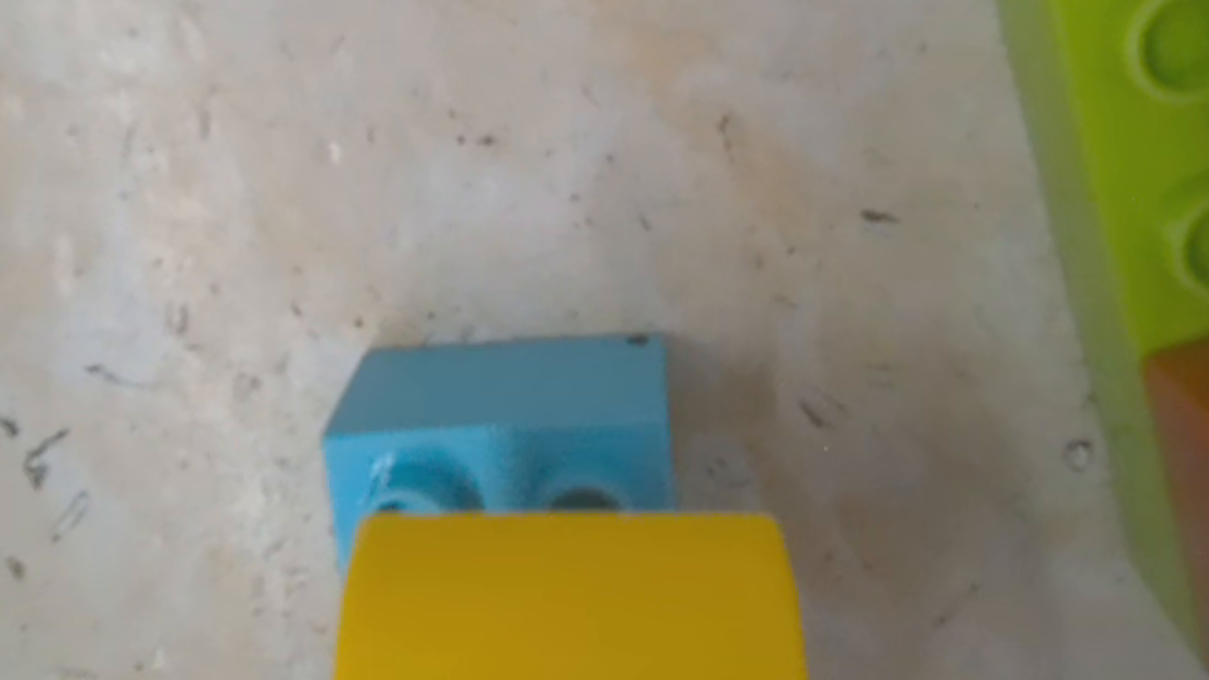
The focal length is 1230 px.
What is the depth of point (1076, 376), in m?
0.125
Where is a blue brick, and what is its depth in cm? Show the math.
Pixel: (460, 422)
Opposite edges: (325, 456), (668, 409)
Size in the image = √((668 − 325)² + (456 − 409)²) = 346 px
Real size ≈ 3.2 cm
Depth = focal length × real size / size in the image = 1230 × 3.2 / 346 = 11.4 cm
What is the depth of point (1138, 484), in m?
0.117
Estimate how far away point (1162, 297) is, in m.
0.103
